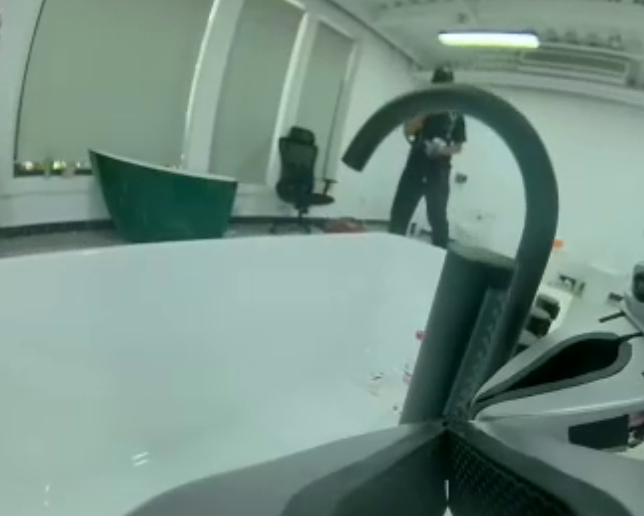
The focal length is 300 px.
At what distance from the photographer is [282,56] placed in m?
3.295

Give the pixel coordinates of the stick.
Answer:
(455,327)

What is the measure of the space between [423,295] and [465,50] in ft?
13.666

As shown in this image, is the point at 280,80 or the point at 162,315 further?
the point at 280,80

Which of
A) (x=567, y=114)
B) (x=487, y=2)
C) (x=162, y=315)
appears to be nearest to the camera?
(x=162, y=315)

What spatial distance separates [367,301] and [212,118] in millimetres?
2921

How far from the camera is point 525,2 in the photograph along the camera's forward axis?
201.2 centimetres

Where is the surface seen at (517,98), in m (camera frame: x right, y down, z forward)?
(2.543, -2.326, 3.313)

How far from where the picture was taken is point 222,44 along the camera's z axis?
9.584ft

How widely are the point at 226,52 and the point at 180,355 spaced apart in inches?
130.72

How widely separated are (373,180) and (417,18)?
2.363 metres

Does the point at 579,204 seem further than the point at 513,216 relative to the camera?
No

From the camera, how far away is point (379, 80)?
4.022 m

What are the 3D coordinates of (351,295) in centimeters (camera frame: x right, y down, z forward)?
(10.7, 14.0, 112.0)

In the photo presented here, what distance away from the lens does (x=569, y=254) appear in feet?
10.033

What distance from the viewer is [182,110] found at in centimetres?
304.5

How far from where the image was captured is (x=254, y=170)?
3.652 meters

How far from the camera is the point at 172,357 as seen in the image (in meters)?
0.737
